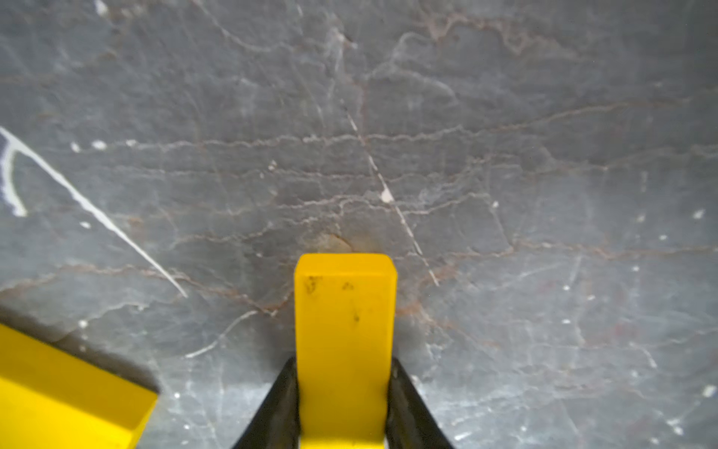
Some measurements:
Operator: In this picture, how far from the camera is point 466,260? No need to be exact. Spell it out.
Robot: Nine centimetres.
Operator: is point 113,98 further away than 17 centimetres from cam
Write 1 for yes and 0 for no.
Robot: 0
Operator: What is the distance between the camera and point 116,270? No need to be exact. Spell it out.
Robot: Eight centimetres.
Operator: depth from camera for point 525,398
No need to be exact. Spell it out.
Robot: Ten centimetres.
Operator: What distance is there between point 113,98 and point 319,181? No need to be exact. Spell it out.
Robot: Six centimetres.
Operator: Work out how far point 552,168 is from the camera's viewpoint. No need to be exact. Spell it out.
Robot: Eight centimetres.
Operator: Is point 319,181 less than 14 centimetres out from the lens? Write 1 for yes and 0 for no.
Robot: 1
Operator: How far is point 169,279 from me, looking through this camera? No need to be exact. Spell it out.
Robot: Eight centimetres.
